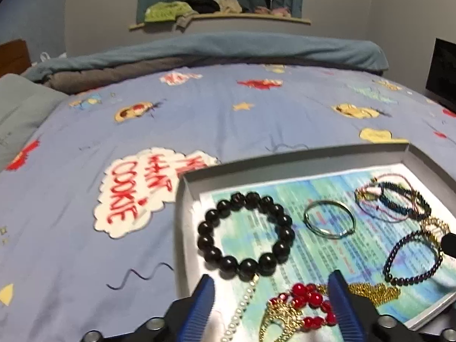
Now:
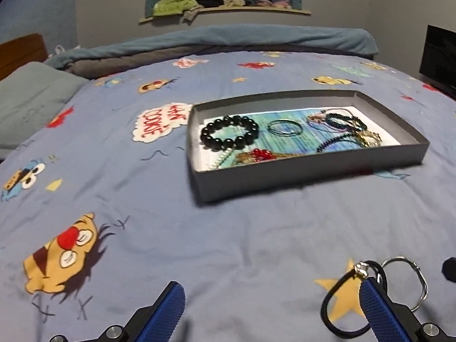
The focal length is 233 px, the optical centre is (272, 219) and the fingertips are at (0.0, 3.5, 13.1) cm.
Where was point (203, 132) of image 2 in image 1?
[202, 233]
